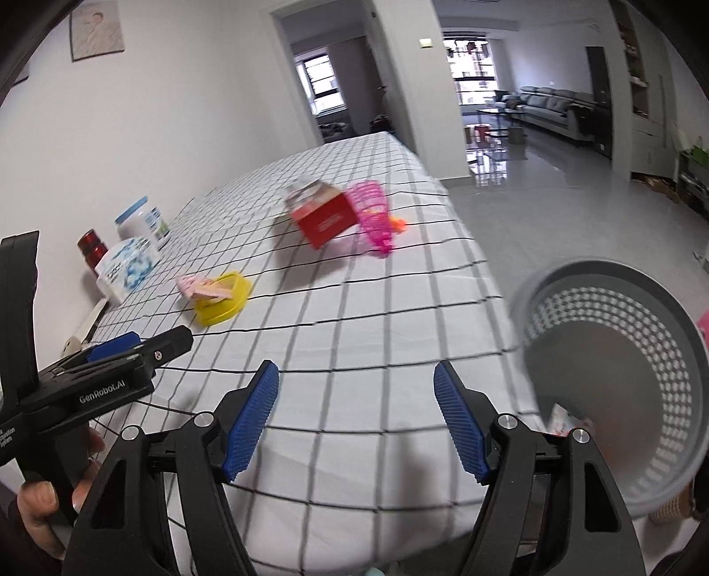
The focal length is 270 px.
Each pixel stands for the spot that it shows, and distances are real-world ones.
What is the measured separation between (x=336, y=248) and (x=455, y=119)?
2153 mm

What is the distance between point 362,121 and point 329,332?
19.710 ft

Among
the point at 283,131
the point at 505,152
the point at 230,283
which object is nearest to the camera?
the point at 230,283

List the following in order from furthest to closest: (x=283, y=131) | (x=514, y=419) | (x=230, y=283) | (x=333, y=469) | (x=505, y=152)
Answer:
(x=505, y=152) → (x=283, y=131) → (x=230, y=283) → (x=333, y=469) → (x=514, y=419)

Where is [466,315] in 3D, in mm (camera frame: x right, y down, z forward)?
(81, 9, 187)

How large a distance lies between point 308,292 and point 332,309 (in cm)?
4.1

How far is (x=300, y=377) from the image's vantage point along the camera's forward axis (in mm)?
188

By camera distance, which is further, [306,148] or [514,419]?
[306,148]

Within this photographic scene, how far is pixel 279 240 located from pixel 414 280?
22.4 cm

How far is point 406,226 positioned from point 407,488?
0.869 ft

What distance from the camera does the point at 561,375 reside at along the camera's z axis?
0.989 feet

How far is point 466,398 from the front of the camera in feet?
0.282

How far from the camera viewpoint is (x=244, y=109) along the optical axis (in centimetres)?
137.5

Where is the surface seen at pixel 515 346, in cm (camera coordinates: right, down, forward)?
(10.5, 2.9, 15.6)

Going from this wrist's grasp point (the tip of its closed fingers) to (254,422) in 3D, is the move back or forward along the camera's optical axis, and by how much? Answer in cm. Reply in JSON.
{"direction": "back", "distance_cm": 4.3}

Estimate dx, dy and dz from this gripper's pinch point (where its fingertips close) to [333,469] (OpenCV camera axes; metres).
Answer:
(-0.014, 0.057, 0.003)

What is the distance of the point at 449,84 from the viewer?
151.0 cm

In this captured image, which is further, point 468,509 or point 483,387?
point 483,387

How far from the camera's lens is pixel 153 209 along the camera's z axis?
57.4 cm

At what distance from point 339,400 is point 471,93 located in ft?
23.047

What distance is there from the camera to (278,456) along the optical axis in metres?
0.144

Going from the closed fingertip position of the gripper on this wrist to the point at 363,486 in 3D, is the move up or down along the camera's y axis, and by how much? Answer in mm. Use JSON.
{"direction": "down", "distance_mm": 61}

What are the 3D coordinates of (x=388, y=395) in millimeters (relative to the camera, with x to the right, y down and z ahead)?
(20, 58, 161)

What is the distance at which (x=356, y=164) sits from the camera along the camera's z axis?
0.586 m

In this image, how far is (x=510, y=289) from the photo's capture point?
3.741 feet

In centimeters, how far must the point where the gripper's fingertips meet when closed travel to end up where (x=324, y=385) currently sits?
5.7

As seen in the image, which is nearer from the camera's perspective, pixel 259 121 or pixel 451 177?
pixel 259 121
